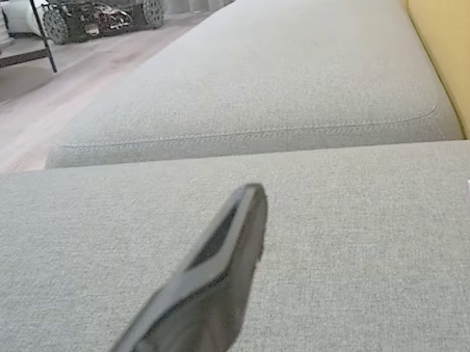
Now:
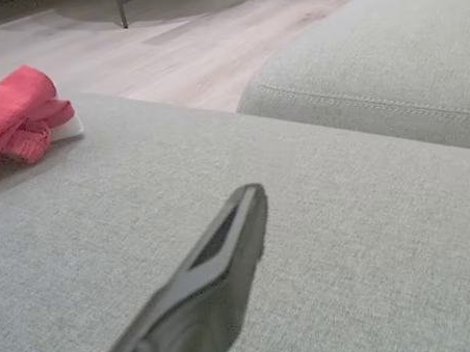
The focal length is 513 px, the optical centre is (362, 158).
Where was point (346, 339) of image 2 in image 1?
[122, 273]
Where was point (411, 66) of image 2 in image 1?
[195, 106]
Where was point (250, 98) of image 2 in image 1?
[53, 159]
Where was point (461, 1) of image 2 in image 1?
[239, 48]
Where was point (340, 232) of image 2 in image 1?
[121, 220]
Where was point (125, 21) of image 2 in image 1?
out of view
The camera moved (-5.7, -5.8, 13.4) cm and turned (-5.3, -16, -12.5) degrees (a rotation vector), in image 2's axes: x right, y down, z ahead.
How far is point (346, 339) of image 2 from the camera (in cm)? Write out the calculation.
In image 1: (122, 273)
Lens distortion: small
With the camera's turn undone = (122, 273) rotated by (5.3, 16, 12.5) degrees = (269, 182)
Disparity in y = 182 - 339 = -157 px
Pixels from centre = 182 - 158 = 24 px
Depth = (focal length × move down - pixels from centre × move ahead) / disparity = (513 × (-5.8) - 24 × 13.4) / (-157) = (-2975.4 - 321.6) / (-157) = -3297 / (-157) = 21.0 cm
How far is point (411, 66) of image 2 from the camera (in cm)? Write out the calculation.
In image 1: (195, 106)
Lens distortion: small
With the camera's turn undone = (195, 106) rotated by (5.3, 16, 12.5) degrees = (361, 42)
Disparity in x = 361 - 411 = -50 px
Pixels from centre = 361 - 362 = -1 px
Depth = (focal length × move right - pixels from centre × move ahead) / disparity = (513 × (-5.7) - (-1) × 13.4) / (-50) = (-2924.1 - (-13.4)) / (-50) = -2910.7 / (-50) = 58.2 cm
